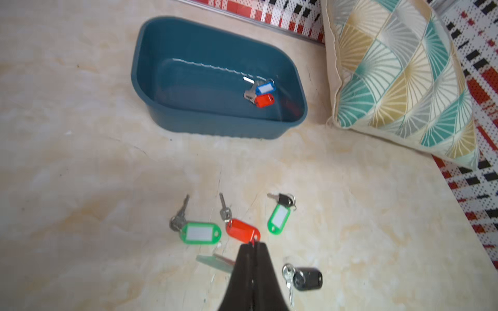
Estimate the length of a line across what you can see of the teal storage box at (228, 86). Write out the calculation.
Real span ≈ 24.4 cm
Opposite edges: (132, 65), (306, 103)
Span in the image = √((306 - 132)² + (103 - 65)²) = 178 px
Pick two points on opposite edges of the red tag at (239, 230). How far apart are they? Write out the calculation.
Real span ≈ 5.0 cm
Opposite edges: (226, 224), (259, 239)
Span in the image = √((259 - 226)² + (239 - 224)²) = 36 px
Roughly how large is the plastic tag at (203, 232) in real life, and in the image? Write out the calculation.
Real span ≈ 4.9 cm
Opposite edges: (180, 232), (221, 233)
Span in the image = √((221 - 180)² + (233 - 232)²) = 41 px
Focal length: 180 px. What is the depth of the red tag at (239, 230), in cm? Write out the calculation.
Depth = focal length × real span / span in the image = 180 × 5.0 / 36 = 25.0 cm
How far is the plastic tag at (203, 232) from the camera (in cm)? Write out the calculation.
Depth = focal length × real span / span in the image = 180 × 4.9 / 41 = 21.5 cm
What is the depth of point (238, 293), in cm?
6.2
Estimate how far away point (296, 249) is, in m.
0.25
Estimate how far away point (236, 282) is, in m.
0.07
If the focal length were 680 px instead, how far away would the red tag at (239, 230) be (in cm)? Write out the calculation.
Depth = focal length × real span / span in the image = 680 × 5.0 / 36 = 94.4 cm
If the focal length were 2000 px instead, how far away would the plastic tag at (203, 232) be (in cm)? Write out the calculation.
Depth = focal length × real span / span in the image = 2000 × 4.9 / 41 = 239.0 cm
